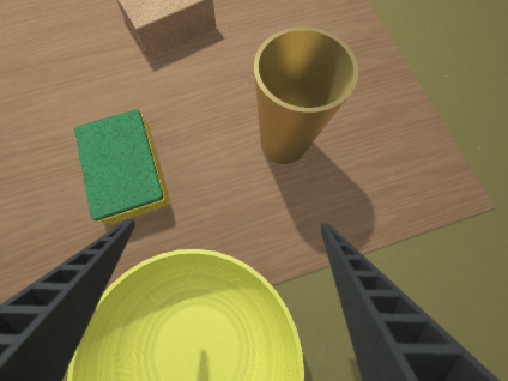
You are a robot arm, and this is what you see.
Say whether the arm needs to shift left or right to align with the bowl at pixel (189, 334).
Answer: left
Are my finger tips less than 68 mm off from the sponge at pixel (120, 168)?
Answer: no
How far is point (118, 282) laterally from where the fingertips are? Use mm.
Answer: left by 80 mm
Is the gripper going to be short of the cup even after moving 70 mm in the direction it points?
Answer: yes
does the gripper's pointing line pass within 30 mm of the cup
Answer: no
